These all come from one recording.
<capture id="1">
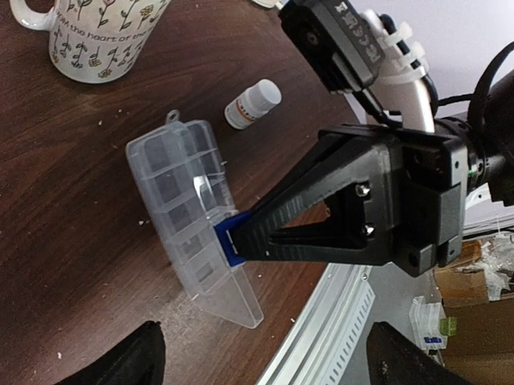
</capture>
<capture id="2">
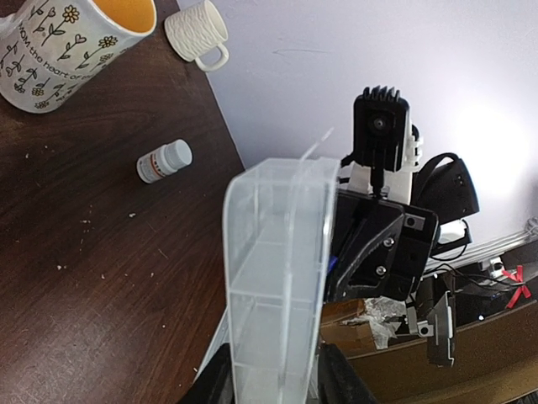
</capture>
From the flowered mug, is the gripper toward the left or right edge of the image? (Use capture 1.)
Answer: right
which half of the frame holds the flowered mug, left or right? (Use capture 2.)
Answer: left
